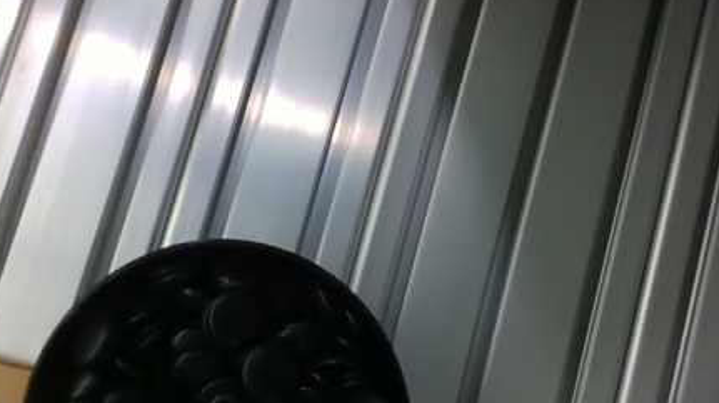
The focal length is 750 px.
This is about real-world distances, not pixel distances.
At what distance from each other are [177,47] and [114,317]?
0.407 ft

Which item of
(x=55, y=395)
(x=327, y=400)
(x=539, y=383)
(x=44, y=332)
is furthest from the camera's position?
(x=539, y=383)

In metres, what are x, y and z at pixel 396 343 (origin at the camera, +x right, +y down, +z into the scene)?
(0.015, 0.059, 0.310)

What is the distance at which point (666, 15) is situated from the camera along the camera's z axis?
0.348 metres

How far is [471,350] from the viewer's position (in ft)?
1.030

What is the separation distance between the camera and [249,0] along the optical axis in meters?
0.322

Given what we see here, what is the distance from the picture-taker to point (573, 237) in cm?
32.7

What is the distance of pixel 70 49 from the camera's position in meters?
0.309

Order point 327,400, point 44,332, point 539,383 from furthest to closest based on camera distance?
point 539,383, point 44,332, point 327,400

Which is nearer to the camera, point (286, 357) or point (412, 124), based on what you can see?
point (286, 357)

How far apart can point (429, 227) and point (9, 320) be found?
17.5 centimetres

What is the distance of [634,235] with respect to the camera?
33.1cm

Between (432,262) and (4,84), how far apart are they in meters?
0.192

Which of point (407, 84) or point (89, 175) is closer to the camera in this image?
point (89, 175)

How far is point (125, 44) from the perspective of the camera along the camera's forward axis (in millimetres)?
312

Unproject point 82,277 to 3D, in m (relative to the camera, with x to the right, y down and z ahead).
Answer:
(-0.112, 0.031, 0.296)

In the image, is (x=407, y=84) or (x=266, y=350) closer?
(x=266, y=350)

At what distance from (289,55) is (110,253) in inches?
4.40

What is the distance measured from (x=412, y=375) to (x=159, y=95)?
156 millimetres

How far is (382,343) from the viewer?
10.19 inches

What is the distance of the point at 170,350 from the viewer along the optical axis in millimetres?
256

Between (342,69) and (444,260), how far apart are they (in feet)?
0.302

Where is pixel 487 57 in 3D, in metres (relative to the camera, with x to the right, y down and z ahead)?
(0.055, -0.062, 0.334)
